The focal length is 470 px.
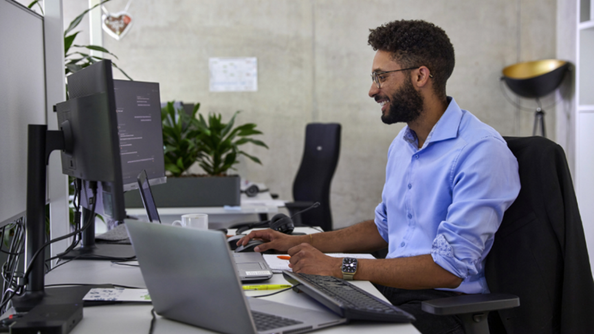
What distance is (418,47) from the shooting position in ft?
4.63

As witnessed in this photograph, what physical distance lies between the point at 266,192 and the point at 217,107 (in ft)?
4.97

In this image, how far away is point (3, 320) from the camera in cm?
87

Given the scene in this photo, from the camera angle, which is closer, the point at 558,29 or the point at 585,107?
the point at 585,107

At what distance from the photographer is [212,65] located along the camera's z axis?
452 cm

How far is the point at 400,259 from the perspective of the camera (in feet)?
3.91

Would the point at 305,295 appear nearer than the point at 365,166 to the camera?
Yes

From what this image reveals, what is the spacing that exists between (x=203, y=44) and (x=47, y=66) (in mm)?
3106

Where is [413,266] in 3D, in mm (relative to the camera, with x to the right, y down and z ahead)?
(289, 248, 1168)

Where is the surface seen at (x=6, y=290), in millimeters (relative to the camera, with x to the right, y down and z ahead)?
(-734, 312, 1186)

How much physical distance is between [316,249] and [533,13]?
14.6ft

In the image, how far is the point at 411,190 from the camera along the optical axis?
139 cm

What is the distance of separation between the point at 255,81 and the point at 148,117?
9.96ft

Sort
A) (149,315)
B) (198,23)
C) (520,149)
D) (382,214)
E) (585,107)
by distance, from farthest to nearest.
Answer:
(198,23)
(585,107)
(382,214)
(520,149)
(149,315)

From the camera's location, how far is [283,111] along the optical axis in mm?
4613

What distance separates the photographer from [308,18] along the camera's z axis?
4.57 metres

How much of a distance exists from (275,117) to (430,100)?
324 centimetres

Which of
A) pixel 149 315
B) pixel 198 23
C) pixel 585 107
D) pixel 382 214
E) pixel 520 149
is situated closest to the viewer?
pixel 149 315

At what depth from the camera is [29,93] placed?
4.51ft

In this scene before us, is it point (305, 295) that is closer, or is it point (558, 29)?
point (305, 295)

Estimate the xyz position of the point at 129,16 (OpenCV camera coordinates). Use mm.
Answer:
(-1553, -1396, 4352)

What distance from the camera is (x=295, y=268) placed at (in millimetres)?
1190

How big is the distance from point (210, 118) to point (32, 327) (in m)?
1.95
